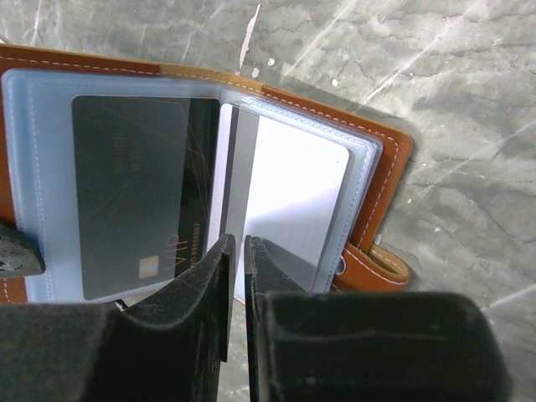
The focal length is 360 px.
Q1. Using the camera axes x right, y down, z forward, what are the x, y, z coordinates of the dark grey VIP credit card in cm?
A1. (-4.2, -2.3, 13.5)

